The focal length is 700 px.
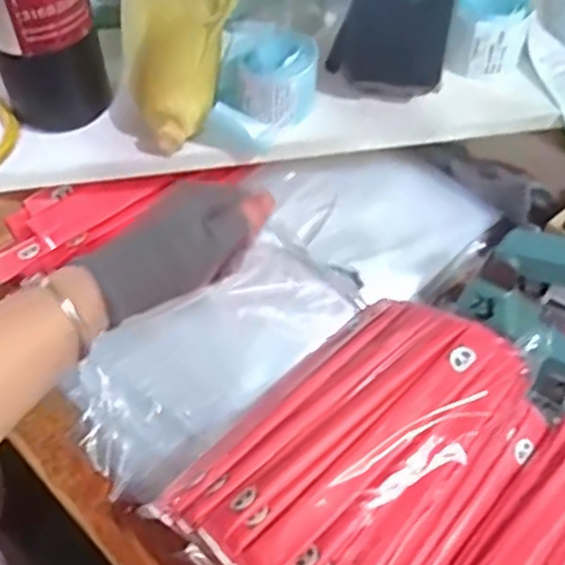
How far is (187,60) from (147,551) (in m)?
0.37

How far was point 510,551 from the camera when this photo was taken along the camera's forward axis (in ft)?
1.46

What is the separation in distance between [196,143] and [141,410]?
0.709 ft

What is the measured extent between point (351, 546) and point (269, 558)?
0.05 meters

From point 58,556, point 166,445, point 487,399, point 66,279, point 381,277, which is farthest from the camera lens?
point 58,556

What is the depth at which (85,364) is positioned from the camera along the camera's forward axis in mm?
570

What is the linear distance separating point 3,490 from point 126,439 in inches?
18.25

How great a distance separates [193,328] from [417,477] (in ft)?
0.70

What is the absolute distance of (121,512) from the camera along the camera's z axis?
19.81 inches

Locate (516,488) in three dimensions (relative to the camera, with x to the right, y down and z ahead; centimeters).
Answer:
(16.2, 14.4, 48.1)

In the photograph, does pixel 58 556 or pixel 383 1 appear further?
pixel 58 556

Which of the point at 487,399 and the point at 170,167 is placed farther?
the point at 170,167

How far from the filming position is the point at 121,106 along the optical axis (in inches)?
22.78

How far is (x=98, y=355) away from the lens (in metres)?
0.56

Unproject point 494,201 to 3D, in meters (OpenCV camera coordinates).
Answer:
(0.188, -0.072, 0.632)

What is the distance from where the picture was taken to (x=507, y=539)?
1.475ft

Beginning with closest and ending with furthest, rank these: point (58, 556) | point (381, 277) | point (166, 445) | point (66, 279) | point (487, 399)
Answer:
point (66, 279) → point (487, 399) → point (166, 445) → point (381, 277) → point (58, 556)

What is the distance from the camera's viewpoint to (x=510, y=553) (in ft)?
1.45

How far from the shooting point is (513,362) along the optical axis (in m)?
0.48

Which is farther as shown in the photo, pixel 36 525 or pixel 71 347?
pixel 36 525

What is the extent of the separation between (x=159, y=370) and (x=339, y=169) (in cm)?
24.2

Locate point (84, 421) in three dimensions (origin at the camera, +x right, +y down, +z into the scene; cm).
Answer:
(-15.7, 11.1, 54.4)

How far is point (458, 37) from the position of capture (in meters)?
0.61
